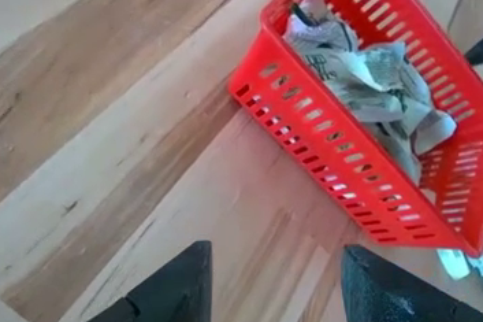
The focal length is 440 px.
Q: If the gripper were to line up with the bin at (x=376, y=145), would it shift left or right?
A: Should be right.
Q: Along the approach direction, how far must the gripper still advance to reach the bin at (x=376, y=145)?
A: About 0.087 m.
